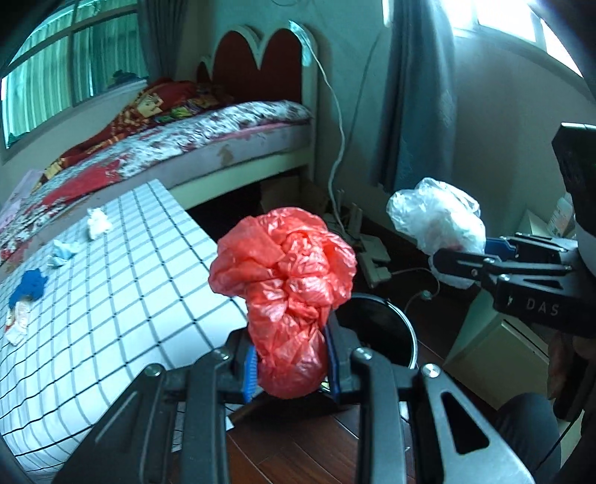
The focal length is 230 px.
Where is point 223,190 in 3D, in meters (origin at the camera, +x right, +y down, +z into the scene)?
(-0.248, -0.232, 0.791)

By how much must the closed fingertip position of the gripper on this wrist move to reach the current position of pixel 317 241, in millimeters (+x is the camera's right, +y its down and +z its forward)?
(14, -41, -13)

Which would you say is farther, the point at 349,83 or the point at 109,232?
the point at 349,83

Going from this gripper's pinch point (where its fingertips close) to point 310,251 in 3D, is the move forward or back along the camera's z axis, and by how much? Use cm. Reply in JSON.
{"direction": "back", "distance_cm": 2.1}

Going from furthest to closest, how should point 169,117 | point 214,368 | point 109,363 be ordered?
point 169,117 > point 109,363 > point 214,368

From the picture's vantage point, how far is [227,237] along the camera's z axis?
0.391 ft

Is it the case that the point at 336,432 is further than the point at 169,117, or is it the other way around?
the point at 169,117

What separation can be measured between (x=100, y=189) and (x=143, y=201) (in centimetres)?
23.2

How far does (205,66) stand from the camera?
4.117 feet

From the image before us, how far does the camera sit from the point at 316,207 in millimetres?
946

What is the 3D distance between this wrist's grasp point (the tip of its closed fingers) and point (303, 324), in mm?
40

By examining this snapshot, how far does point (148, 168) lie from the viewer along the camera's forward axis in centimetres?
54.4

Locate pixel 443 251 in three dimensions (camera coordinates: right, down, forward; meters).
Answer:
(0.106, -0.001, 0.134)

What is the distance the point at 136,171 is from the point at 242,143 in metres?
0.379

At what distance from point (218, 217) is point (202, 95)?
0.835 meters

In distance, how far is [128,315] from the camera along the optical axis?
210mm

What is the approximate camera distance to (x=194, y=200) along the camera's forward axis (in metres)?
0.724

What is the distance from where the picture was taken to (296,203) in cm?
109.2

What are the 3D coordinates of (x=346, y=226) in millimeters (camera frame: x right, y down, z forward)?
(241, -117, 967)

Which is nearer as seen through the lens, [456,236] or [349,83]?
[456,236]

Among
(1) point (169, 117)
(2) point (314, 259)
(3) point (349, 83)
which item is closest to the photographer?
(2) point (314, 259)

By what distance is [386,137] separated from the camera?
1.895 ft

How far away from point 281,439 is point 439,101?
0.933m

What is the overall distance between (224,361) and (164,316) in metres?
0.180

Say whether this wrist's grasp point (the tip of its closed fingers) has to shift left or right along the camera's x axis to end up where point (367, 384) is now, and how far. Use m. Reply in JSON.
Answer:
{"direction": "right", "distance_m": 0.024}

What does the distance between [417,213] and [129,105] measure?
1.985 m

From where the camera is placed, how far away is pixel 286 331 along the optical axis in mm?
88
